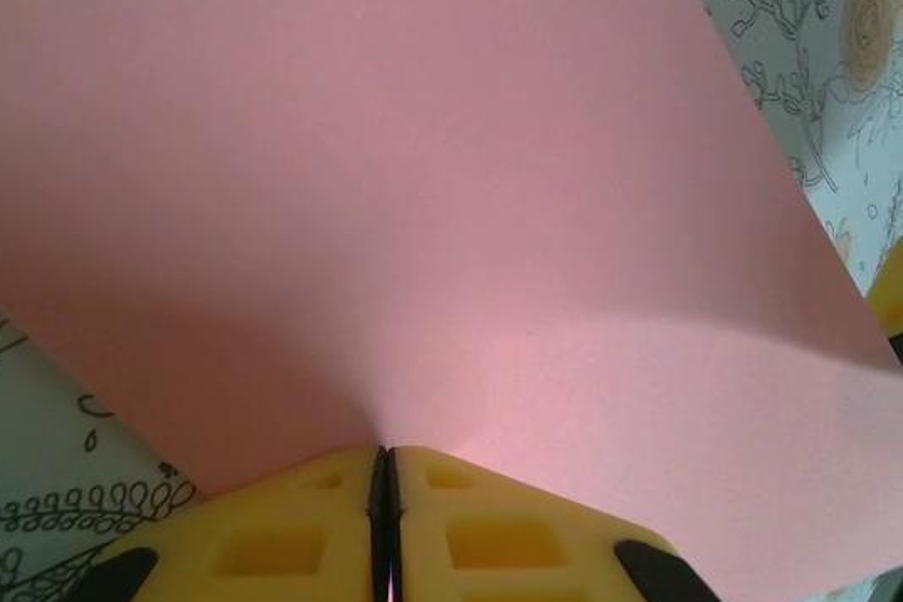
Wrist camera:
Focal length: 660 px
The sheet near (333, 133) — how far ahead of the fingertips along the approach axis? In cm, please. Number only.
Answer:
0.8
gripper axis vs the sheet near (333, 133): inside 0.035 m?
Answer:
no
